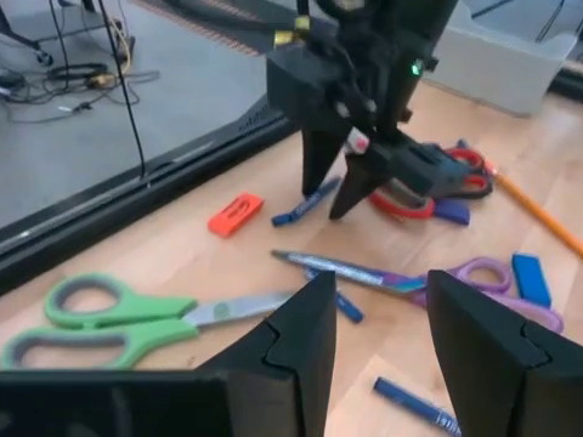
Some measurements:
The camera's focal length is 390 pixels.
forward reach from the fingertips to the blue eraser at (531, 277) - 17.4 centimetres
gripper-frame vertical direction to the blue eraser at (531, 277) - down
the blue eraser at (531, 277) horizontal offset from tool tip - right by 13.1 centimetres
